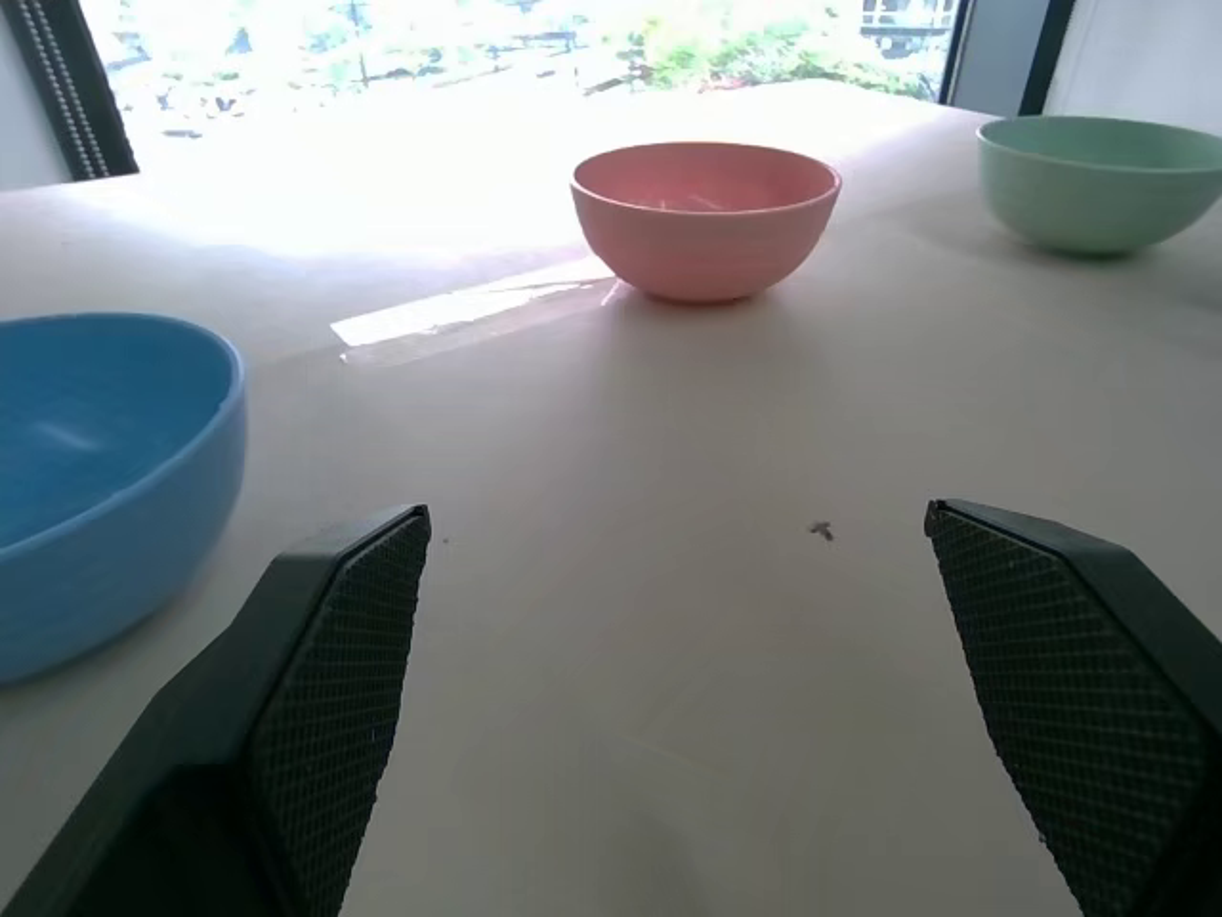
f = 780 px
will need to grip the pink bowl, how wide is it 111 millimeters
